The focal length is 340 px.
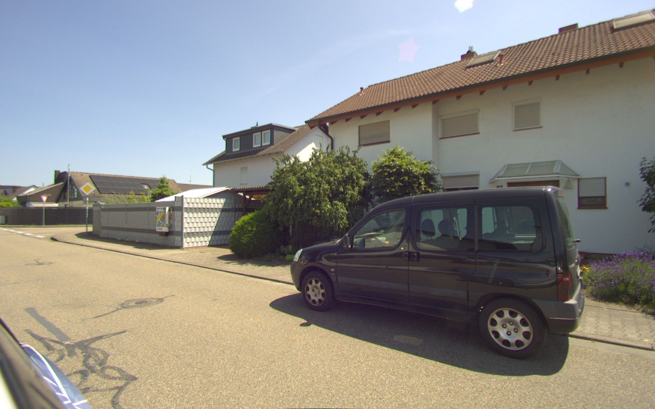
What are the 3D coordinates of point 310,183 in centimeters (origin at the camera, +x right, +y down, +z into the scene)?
(-37, -60, 1044)

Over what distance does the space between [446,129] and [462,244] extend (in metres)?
9.85

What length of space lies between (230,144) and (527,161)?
2413 cm

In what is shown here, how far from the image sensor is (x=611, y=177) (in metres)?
9.65

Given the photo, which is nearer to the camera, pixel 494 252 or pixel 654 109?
pixel 494 252

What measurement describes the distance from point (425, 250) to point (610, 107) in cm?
947

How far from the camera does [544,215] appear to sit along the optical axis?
3412 millimetres

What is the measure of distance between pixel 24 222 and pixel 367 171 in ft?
135

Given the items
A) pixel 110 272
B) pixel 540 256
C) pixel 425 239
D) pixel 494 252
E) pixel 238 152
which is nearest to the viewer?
pixel 540 256

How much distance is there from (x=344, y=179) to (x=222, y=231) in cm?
719

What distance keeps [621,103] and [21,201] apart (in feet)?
243

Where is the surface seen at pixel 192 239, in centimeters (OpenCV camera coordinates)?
(-535, 147, 1408)

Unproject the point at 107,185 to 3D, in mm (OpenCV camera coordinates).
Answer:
(-29658, -2377, 46925)

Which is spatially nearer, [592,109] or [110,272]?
[110,272]

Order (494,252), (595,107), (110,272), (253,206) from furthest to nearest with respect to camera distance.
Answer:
(253,206) → (595,107) → (110,272) → (494,252)

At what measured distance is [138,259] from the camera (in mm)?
11695

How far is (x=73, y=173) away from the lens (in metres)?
46.2

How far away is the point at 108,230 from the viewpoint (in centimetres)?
1890

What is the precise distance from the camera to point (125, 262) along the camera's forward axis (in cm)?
1069

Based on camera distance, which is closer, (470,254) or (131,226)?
(470,254)

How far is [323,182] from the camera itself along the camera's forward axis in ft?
32.4

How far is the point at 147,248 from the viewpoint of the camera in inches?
568

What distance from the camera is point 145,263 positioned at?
10.4m
